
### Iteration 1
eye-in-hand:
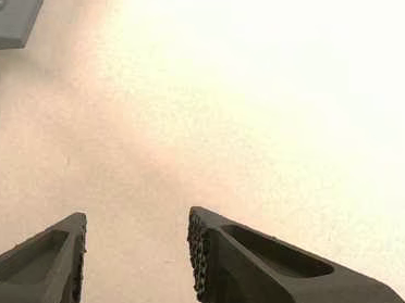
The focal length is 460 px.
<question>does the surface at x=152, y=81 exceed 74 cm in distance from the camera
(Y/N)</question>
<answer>N</answer>

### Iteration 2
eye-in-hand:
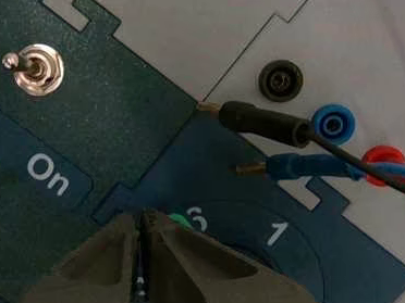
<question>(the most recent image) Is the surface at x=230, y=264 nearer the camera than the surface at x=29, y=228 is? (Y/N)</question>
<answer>Y</answer>

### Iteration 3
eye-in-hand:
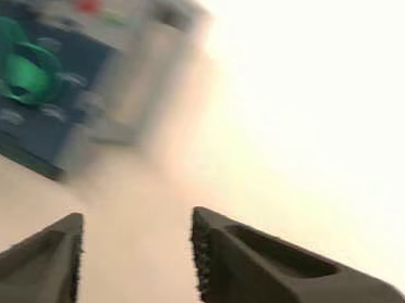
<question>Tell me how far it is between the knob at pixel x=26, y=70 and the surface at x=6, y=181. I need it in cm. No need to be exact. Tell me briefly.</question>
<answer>Around 14 cm.</answer>
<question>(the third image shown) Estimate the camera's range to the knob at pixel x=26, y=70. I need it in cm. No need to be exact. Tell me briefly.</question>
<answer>Maybe 31 cm.</answer>
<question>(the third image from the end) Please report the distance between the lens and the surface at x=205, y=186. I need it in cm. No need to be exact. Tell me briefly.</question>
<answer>That's 35 cm.</answer>
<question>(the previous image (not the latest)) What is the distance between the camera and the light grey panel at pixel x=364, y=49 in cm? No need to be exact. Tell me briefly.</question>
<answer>About 16 cm from the camera.</answer>
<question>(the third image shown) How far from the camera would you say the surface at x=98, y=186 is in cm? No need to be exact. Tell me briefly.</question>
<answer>It's about 41 cm away.</answer>
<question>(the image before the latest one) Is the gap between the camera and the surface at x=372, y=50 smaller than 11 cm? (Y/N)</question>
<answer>N</answer>
